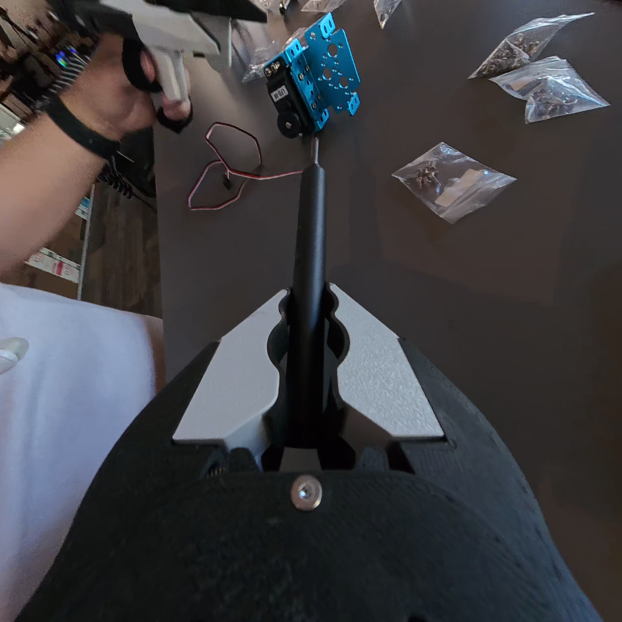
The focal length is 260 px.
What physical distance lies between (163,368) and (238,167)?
0.208 meters

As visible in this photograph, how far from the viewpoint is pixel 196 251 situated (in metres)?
0.243

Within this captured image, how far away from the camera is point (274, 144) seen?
259 millimetres

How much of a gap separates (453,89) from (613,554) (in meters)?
0.270

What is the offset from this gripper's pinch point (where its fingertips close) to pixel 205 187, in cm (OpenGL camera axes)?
(-11.1, 11.9, -12.6)

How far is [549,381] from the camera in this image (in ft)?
0.366

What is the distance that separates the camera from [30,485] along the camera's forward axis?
139 mm

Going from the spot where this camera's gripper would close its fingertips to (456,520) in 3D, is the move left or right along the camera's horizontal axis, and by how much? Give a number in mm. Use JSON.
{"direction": "right", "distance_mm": 28}

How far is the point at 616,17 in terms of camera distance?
0.164m

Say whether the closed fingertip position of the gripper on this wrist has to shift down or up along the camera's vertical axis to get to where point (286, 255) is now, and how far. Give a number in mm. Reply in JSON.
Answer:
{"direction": "up", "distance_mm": 29}

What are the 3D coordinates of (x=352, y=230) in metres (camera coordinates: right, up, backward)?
(0.029, 0.056, -0.182)

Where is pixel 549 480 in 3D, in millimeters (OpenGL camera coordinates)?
(92, -65, -101)

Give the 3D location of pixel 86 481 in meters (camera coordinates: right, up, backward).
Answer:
(-0.132, -0.100, -0.154)

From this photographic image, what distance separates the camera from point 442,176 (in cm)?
16.9

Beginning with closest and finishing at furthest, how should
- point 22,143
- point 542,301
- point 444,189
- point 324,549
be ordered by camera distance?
point 324,549 → point 542,301 → point 444,189 → point 22,143

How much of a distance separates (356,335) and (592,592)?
115 mm

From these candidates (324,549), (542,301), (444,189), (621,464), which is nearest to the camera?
(324,549)

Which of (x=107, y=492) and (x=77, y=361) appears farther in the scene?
(x=77, y=361)

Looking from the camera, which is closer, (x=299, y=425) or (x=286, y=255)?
(x=299, y=425)

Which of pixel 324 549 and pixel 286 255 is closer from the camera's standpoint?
pixel 324 549

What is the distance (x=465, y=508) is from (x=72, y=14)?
1.320 feet

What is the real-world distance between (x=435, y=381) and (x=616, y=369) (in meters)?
0.090

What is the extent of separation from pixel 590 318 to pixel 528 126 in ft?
0.410

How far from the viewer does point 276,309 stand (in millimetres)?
113

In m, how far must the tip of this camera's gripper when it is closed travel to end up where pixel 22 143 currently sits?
0.361

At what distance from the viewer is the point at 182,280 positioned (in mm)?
235

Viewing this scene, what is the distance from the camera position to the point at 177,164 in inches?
12.83
